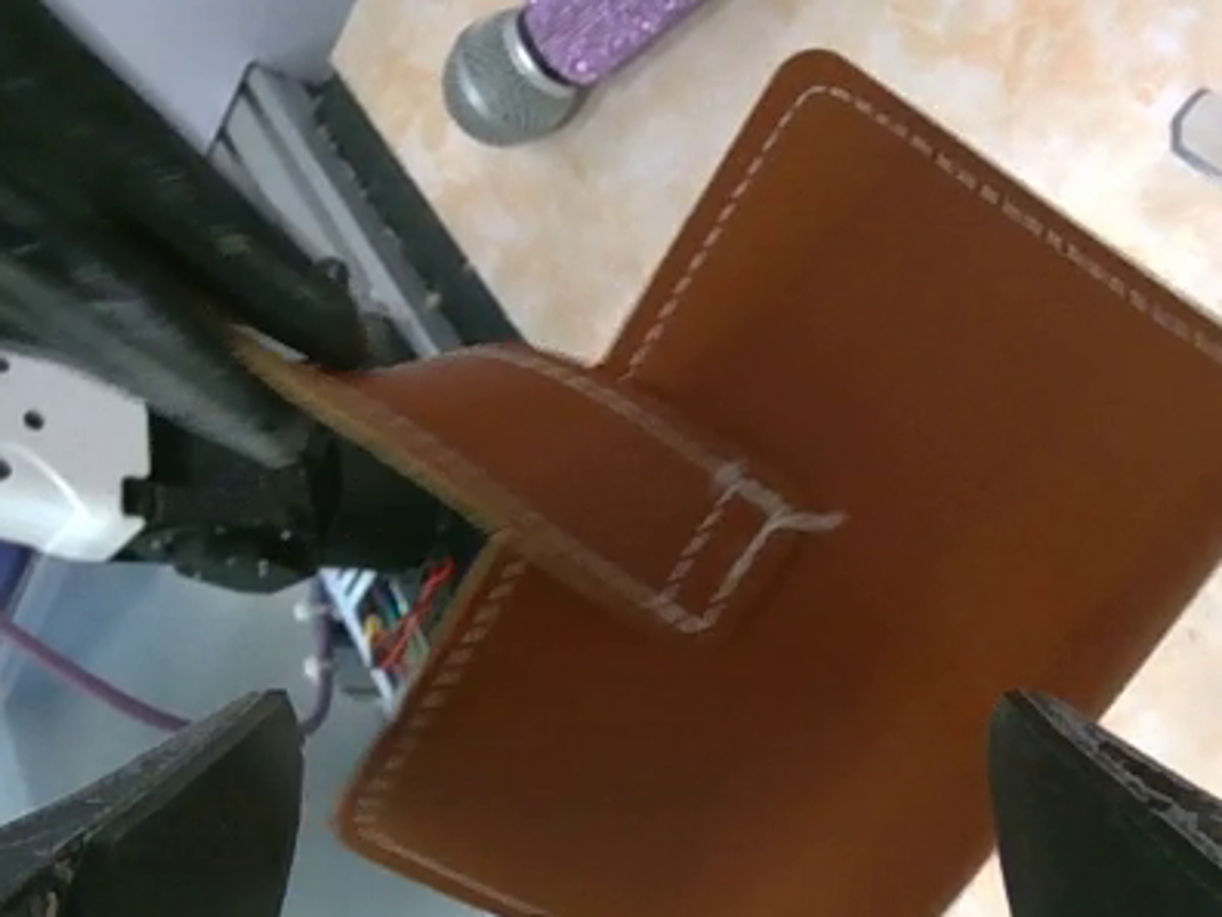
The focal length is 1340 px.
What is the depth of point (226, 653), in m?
0.70
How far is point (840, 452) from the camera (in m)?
0.15
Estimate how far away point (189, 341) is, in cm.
12.1
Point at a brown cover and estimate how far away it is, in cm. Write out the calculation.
Position in the image: (874, 507)
Edges: (440, 887), (959, 142)
Span in the image = √((959 - 440)² + (887 - 142)²) = 908 px
Actual span ≈ 10.0 cm
Distance = focal length × actual span / span in the image = 1340 × 10.0 / 908 = 14.8 cm
